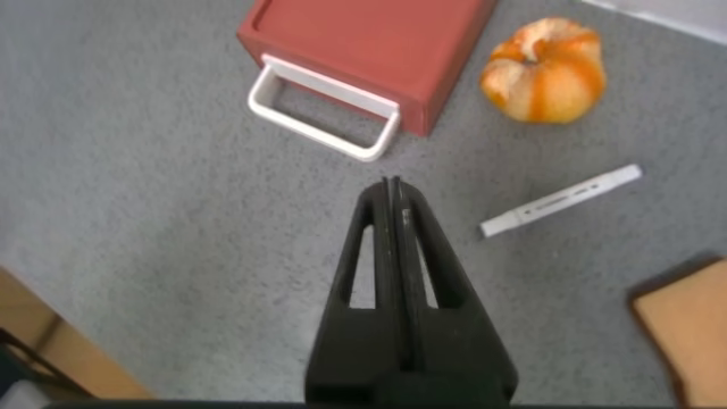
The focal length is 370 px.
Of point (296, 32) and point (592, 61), point (296, 32) is higher.
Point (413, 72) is 7.9 centimeters above the work surface.
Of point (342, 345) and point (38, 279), point (342, 345) is higher.
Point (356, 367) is 27.3 centimeters above the work surface.
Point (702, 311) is 2.0 centimeters above the work surface.
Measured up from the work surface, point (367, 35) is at 7.7 centimeters.
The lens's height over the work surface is 34.6 centimeters.
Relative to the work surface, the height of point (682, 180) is 0.0 centimeters.
